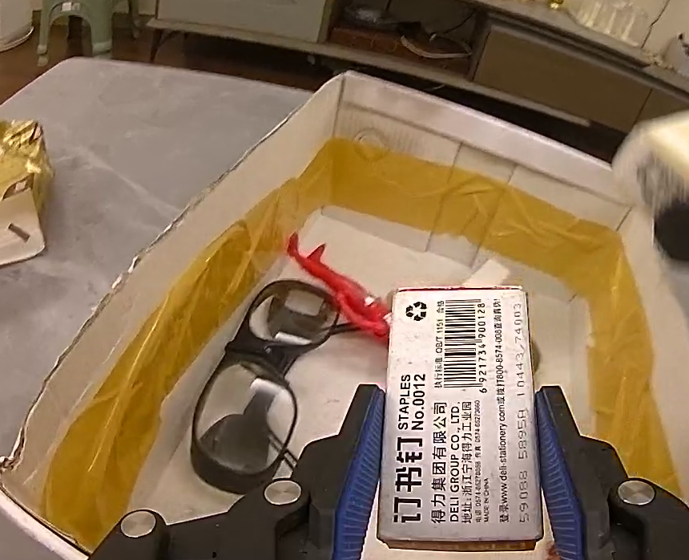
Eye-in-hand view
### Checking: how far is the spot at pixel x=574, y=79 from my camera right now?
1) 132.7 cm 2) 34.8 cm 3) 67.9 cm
1) 132.7 cm

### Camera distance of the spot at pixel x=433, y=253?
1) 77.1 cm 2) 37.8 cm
2) 37.8 cm

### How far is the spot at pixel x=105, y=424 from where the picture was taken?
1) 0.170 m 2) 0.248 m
1) 0.170 m

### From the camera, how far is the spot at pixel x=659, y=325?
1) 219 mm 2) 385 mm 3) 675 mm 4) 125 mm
1) 219 mm

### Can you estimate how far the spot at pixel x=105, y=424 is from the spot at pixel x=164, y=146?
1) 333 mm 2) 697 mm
1) 333 mm

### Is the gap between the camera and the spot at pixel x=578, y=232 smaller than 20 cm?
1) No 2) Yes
1) No

